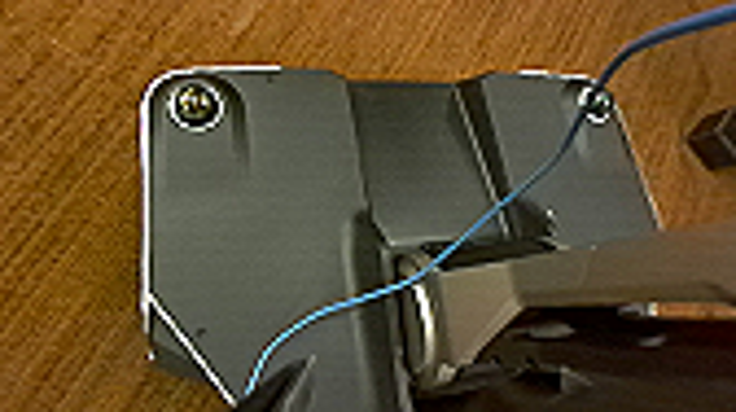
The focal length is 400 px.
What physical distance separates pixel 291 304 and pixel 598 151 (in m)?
0.48

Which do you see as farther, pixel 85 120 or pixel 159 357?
pixel 85 120

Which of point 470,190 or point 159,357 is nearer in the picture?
point 159,357

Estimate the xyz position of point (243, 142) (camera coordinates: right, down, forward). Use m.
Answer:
(-0.136, -0.070, 0.432)

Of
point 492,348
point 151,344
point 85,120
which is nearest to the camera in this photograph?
point 492,348

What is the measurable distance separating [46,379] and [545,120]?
0.81 m

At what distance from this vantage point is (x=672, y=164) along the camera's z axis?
98.4 centimetres

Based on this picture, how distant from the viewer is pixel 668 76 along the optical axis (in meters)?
1.00

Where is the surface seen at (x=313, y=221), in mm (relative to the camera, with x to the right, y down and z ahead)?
(-58, 16, 423)

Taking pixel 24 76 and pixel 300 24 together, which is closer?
pixel 24 76

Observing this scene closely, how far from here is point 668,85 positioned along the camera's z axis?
39.21 inches

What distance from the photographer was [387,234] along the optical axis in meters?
0.47

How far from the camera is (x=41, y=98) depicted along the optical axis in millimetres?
602

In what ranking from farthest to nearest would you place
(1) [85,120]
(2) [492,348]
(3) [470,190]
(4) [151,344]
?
(1) [85,120]
(3) [470,190]
(4) [151,344]
(2) [492,348]

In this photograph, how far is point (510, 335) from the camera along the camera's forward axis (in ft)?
0.97

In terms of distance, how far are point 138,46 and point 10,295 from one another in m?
0.42

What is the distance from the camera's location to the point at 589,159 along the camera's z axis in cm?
56.1

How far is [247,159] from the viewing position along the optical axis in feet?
1.41

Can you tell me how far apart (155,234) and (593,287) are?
376mm

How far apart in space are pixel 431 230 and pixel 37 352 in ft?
1.92

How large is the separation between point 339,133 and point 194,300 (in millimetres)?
234

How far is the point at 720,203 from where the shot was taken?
1005 millimetres

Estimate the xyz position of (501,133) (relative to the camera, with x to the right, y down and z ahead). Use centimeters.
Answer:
(17.8, -9.7, 52.9)
